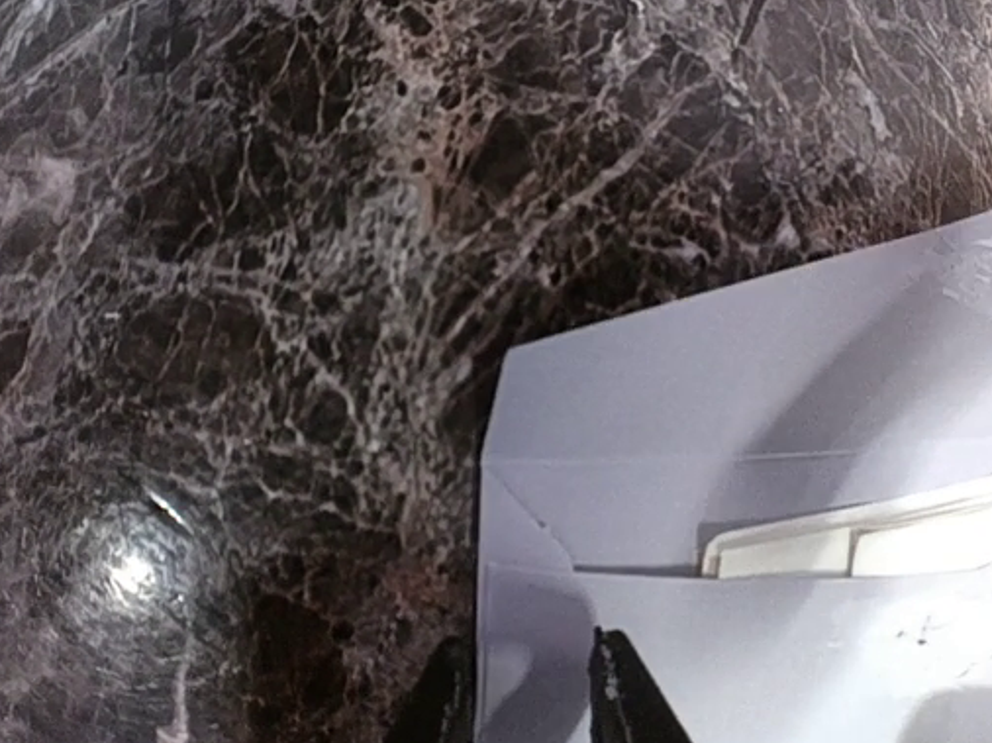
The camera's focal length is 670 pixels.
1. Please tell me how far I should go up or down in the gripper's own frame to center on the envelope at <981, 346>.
1.2 in up
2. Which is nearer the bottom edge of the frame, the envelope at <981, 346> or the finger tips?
the finger tips
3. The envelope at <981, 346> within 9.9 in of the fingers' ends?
yes
